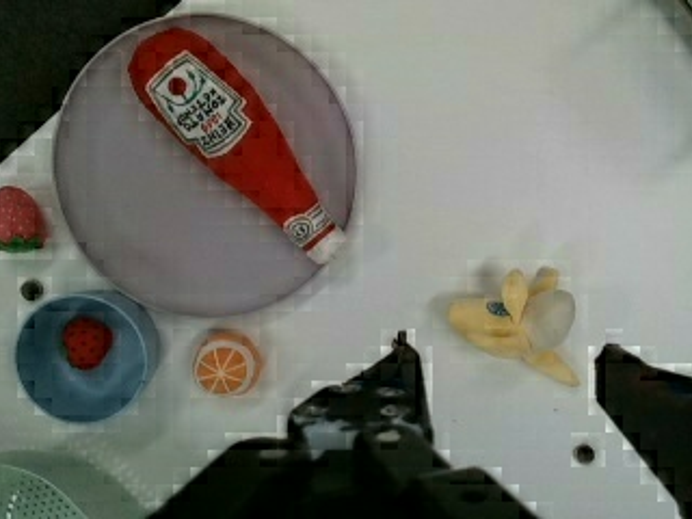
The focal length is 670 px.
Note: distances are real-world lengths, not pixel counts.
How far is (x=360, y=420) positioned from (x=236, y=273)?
0.47 meters

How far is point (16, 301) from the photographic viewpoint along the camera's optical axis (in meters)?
0.59

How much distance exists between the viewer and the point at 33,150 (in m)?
0.58

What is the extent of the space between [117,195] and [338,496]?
20.43 inches

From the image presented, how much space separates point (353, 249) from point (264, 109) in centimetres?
13.9

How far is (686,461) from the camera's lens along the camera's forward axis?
0.13 m

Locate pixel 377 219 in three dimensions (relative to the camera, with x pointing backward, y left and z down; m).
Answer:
(-0.575, -0.027, -0.035)

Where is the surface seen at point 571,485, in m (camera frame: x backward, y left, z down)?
(-0.559, -0.191, 0.191)

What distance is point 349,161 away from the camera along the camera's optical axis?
57.3 centimetres

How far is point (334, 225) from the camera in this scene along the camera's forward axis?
0.56 m

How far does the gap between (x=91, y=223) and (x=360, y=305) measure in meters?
0.23

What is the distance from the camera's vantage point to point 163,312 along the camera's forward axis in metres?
0.58

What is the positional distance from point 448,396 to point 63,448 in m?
0.33

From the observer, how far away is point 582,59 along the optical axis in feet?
1.86

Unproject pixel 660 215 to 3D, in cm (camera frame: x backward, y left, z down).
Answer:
(-55.9, -26.9, -3.8)

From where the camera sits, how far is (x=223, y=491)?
95 millimetres

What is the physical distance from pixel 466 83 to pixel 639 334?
262 mm

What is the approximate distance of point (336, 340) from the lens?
22.69 inches
